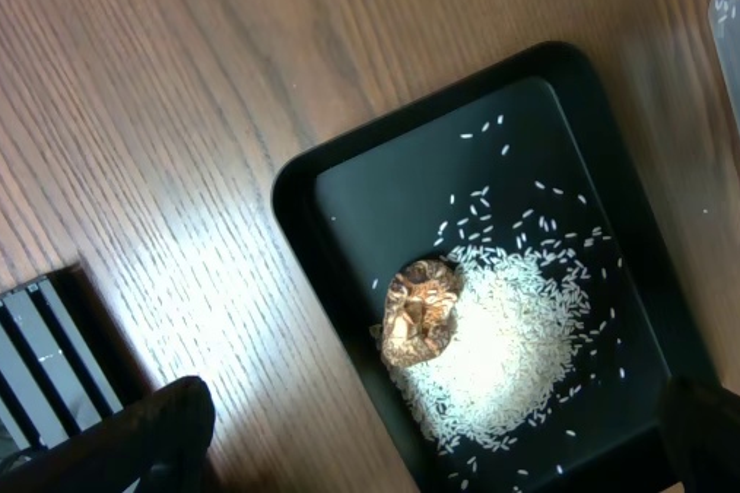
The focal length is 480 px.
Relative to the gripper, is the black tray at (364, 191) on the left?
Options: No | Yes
Yes
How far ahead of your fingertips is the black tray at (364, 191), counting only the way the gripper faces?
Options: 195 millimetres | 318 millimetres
195 millimetres
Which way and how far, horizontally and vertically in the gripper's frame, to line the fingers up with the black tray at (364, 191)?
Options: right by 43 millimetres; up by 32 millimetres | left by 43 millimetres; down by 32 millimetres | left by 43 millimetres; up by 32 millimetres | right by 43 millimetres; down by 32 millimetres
left by 43 millimetres; down by 32 millimetres
